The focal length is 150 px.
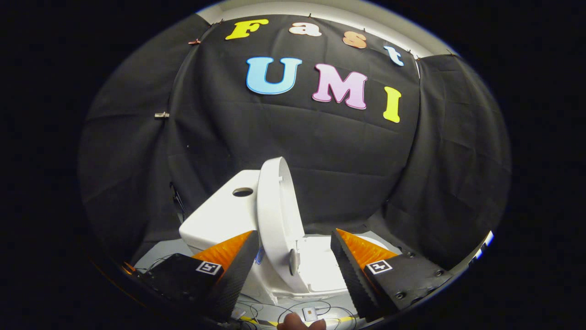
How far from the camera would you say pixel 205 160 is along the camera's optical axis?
2.528ft

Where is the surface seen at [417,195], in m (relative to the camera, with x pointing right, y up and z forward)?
(0.940, -0.221, 0.868)

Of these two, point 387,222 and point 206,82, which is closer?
point 206,82

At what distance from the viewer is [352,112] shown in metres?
0.764

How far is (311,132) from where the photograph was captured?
2.537 feet

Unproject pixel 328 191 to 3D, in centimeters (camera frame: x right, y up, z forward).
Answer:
(20.2, -15.1, 93.1)

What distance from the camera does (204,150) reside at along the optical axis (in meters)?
0.746

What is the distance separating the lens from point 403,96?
29.92 inches

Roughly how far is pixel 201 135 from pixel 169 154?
271 millimetres

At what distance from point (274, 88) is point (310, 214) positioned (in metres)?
0.927

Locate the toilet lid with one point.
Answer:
[274, 220]

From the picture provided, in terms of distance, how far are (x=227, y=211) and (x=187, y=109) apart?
818 mm

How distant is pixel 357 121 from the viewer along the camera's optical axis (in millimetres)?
786

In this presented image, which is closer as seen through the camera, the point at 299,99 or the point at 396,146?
the point at 299,99

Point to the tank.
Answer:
(219, 211)

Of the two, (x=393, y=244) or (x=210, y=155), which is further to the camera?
(x=393, y=244)

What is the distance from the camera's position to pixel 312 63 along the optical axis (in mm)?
640

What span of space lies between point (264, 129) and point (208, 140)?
1.088 feet

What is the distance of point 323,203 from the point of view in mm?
967
